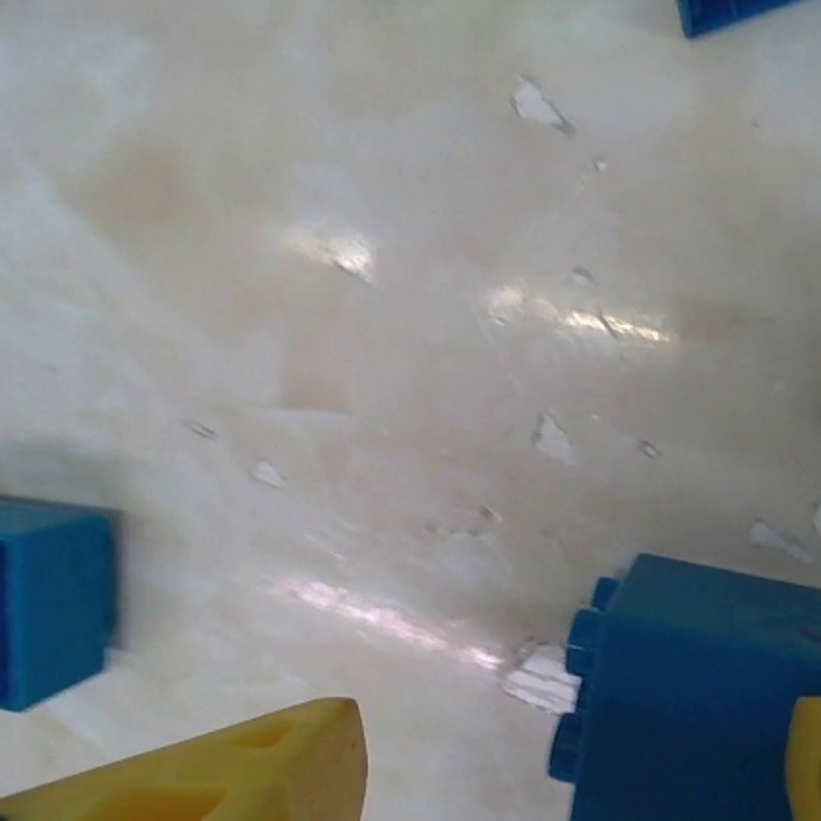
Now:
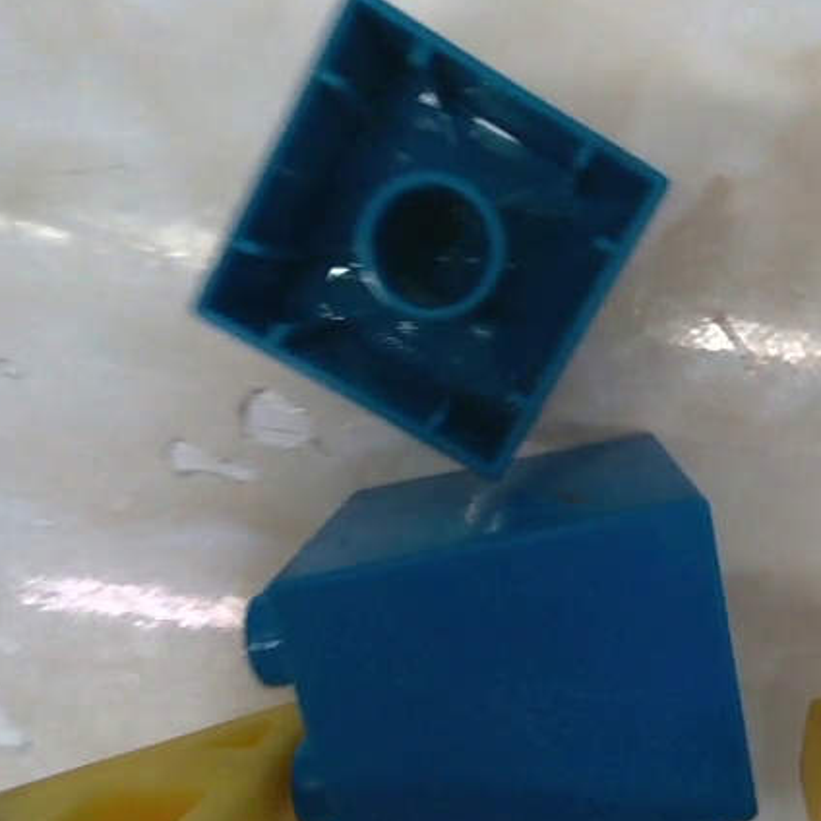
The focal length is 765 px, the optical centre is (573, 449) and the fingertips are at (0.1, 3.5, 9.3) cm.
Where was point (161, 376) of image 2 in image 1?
[761, 472]
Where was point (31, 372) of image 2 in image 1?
[666, 457]
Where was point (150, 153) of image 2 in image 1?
[791, 315]
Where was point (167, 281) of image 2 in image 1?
[783, 405]
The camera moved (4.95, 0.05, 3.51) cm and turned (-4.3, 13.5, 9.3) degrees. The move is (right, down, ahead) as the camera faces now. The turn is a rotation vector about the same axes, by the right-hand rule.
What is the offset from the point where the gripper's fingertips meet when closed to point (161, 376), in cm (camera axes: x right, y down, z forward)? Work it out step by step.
In image 1: (761, 472)
Lens distortion: small
Corrected for the turn = (761, 472) rotated by (4.3, -13.5, -9.3) degrees = (575, 399)
Shift in x = 575 - 161 = 414 px
Pixels from centre = 575 - 573 = 2 px
Depth = (focal length × move right - pixels from centre × move ahead) / shift = (765 × 4.95 - 2 × 3.51) / 414 = (3786.75 - 7.02) / 414 = 3779.73 / 414 = 9.1 cm
Right of the camera = (x - centre x) × depth / focal length = (161 - 573) × 9.1 / 765 = -4.9 cm
Down from the camera = (y - centre y) × depth / focal length = (376 - 449) × 9.1 / 765 = -0.9 cm
Offset = (right, down, depth) - fingertips = (-4.9, -0.9, 9.1) - (0.1, 3.5, 9.3) = (-5.0, -4.4, -0.2) cm
Between the fingers? no
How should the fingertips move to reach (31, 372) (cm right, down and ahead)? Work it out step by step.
In image 1: (666, 457)
Lens distortion: small
Corrected for the turn = (666, 457) rotated by (4.3, -13.5, -9.3) degrees = (481, 399)
Shift in x = 481 - 31 = 450 px
Pixels from centre = 481 - 573 = -92 px
Depth = (focal length × move right - pixels from centre × move ahead) / shift = (765 × 4.95 - (-92) × 3.51) / 450 = (3786.75 - (-322.92)) / 450 = 4109.67 / 450 = 9.1 cm
Right of the camera = (x - centre x) × depth / focal length = (31 - 573) × 9.1 / 765 = -6.4 cm
Down from the camera = (y - centre y) × depth / focal length = (372 - 449) × 9.1 / 765 = -0.9 cm
Offset = (right, down, depth) - fingertips = (-6.4, -0.9, 9.1) - (0.1, 3.5, 9.3) = (-6.5, -4.4, -0.2) cm
Between the fingers? no
